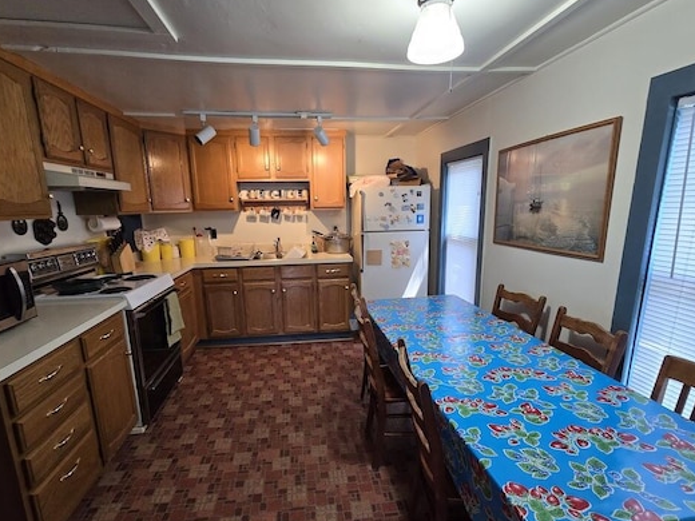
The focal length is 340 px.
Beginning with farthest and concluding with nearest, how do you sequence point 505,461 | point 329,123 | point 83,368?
point 329,123 → point 83,368 → point 505,461

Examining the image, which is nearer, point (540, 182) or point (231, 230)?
point (540, 182)

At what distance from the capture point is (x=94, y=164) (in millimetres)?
2553

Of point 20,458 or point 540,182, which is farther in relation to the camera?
point 540,182

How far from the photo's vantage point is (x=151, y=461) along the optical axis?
1.99 meters

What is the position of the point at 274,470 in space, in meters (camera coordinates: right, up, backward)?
(-0.42, -1.21, -1.90)

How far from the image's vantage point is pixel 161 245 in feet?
12.1

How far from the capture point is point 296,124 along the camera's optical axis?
11.8 ft

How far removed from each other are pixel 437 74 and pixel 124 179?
104 inches

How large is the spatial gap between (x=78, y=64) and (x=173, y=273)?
1.59 metres

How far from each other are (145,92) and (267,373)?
95.3 inches

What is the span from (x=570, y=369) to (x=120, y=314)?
248 cm

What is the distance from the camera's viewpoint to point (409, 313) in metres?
2.34

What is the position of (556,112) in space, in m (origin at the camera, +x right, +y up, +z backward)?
(1.27, 0.89, -2.14)

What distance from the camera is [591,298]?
1.91m

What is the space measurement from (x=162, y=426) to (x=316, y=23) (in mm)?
2610

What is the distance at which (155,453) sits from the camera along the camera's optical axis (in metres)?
2.05

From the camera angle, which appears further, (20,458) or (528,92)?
(528,92)

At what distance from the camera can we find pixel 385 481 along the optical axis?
1.81m

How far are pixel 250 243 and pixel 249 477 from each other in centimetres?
274

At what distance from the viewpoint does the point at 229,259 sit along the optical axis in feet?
12.4

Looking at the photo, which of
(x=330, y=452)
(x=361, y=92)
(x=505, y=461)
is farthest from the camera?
(x=361, y=92)

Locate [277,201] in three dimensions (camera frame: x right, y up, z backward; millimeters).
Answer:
(-822, 683, -4054)
